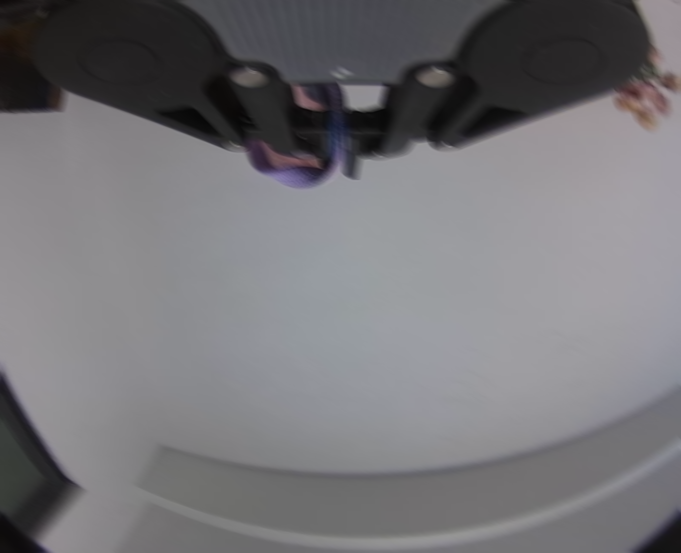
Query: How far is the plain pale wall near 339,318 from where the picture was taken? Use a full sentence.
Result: Looking through the camera, the plain pale wall near 339,318 is about 894 mm away.
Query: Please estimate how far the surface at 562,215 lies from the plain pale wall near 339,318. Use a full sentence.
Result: A string stretched from the surface at 562,215 to the plain pale wall near 339,318 would measure 723 mm.
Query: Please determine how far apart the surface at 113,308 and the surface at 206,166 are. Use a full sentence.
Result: Going straight from the surface at 113,308 to the surface at 206,166 covers 723 mm.
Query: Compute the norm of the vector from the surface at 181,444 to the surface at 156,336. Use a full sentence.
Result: A straight line from the surface at 181,444 to the surface at 156,336 would be 617 mm long.
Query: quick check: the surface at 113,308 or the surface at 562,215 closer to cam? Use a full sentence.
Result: Checking the surface at 113,308 against the surface at 562,215, the one with less depth is the surface at 562,215.
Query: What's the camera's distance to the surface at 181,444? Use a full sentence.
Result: The surface at 181,444 appears at a camera distance of 1128 mm.
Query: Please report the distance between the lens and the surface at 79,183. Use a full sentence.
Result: Measured from the camera, the surface at 79,183 is 910 mm away.
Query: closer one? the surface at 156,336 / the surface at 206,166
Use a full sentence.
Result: In the comparison between the surface at 156,336 and the surface at 206,166, the closer to the camera is the surface at 206,166.
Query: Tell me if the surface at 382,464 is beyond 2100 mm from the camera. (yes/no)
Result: no
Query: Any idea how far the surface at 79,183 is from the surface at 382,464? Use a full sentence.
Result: The distance from the surface at 79,183 to the surface at 382,464 is 1617 mm.
